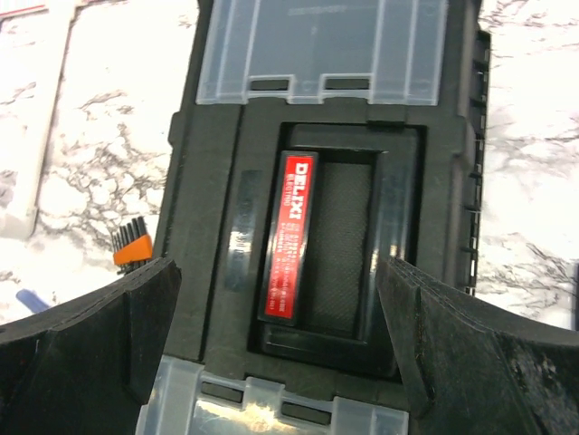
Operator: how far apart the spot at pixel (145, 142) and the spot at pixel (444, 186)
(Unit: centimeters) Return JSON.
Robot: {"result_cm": 41.9}
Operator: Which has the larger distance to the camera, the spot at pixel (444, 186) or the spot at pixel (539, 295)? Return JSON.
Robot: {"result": "spot at pixel (539, 295)"}
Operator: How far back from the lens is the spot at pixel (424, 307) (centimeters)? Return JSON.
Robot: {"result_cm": 10.0}
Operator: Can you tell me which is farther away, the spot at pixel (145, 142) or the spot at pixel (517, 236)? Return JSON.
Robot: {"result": "spot at pixel (145, 142)"}
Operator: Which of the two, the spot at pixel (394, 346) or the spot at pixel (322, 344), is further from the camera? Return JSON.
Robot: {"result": "spot at pixel (322, 344)"}
